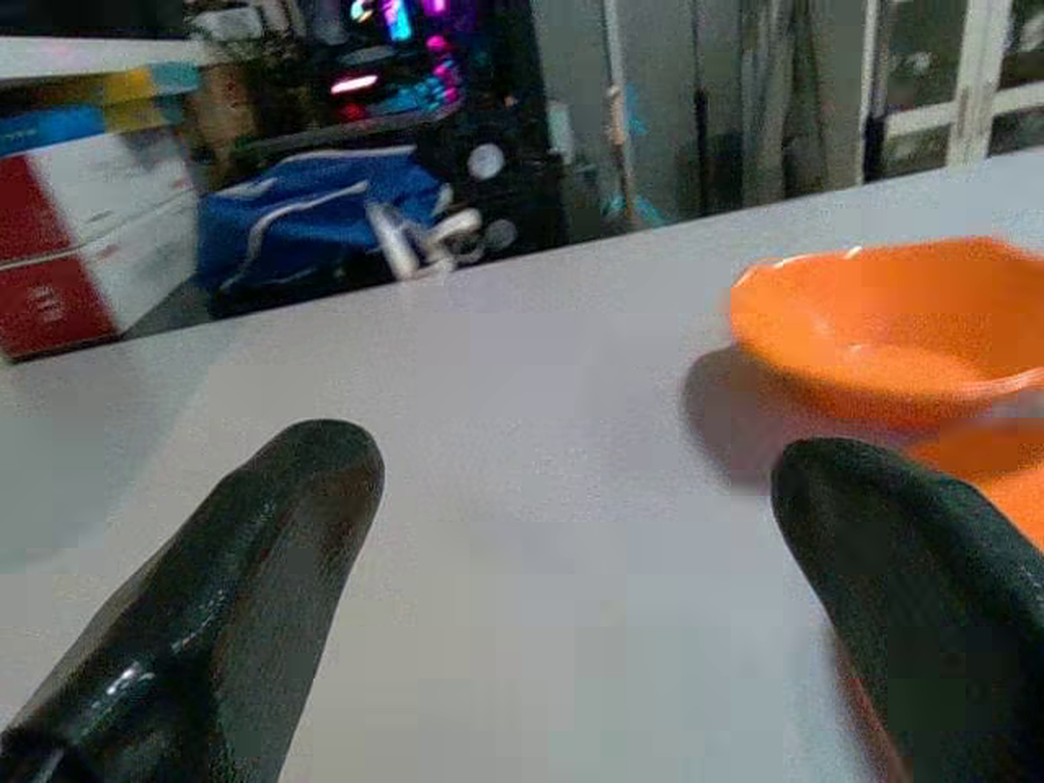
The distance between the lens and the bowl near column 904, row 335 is 40 cm.
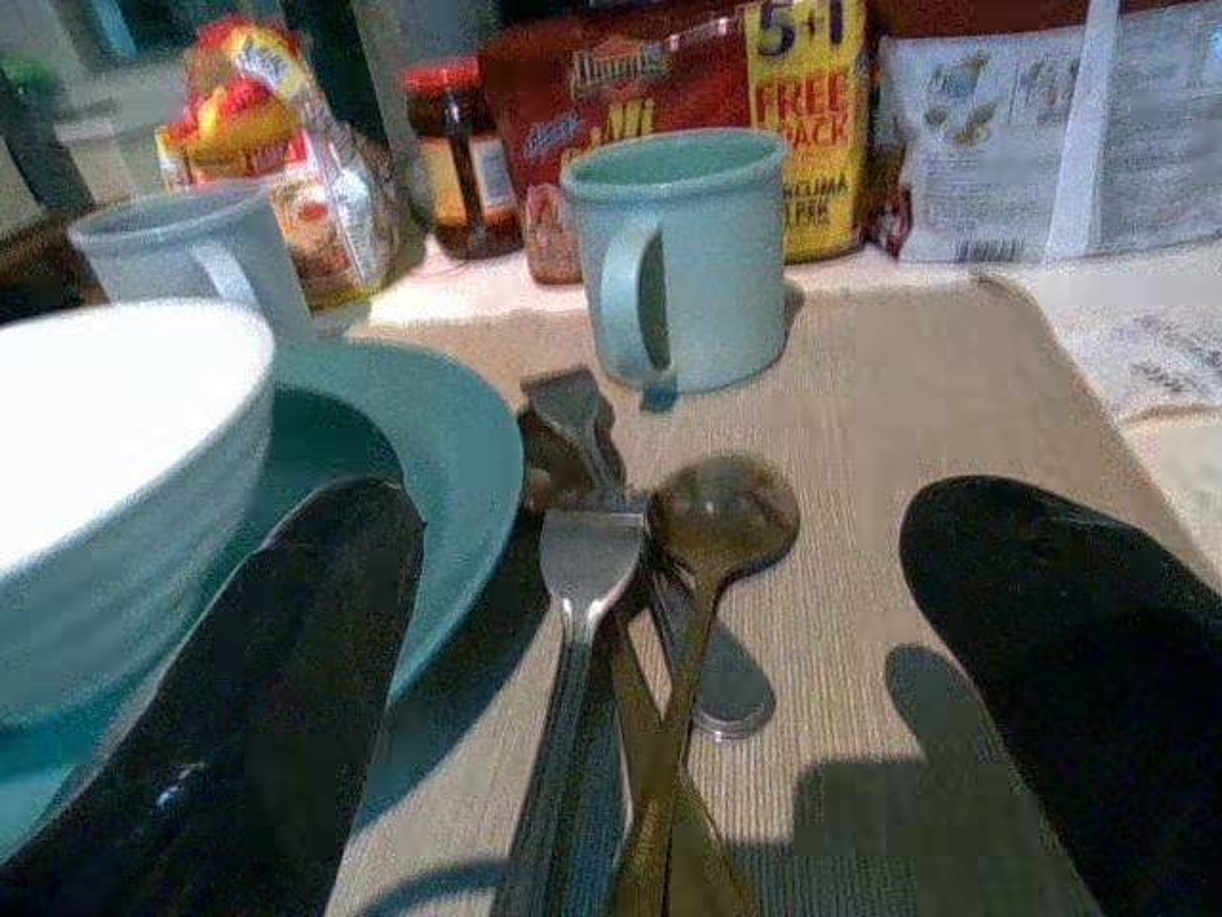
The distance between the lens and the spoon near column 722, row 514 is 21 cm.
